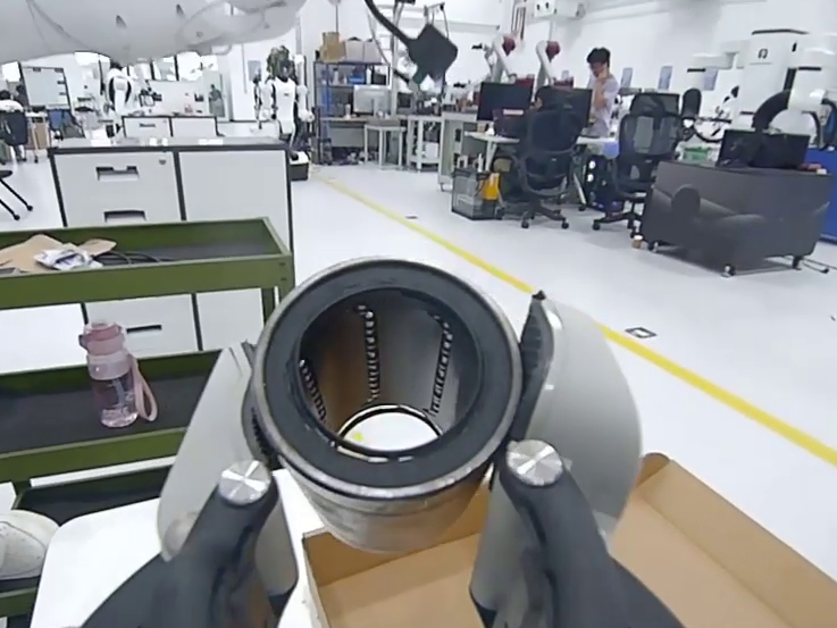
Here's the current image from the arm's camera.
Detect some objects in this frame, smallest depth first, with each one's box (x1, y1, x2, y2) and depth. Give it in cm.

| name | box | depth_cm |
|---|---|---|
| pink water bottle | [78, 321, 156, 428] | 108.1 |
| white cabinet | [50, 140, 293, 358] | 164.6 |
| black office chair | [593, 94, 680, 236] | 398.8 |
| black office chair | [500, 106, 580, 228] | 433.8 |

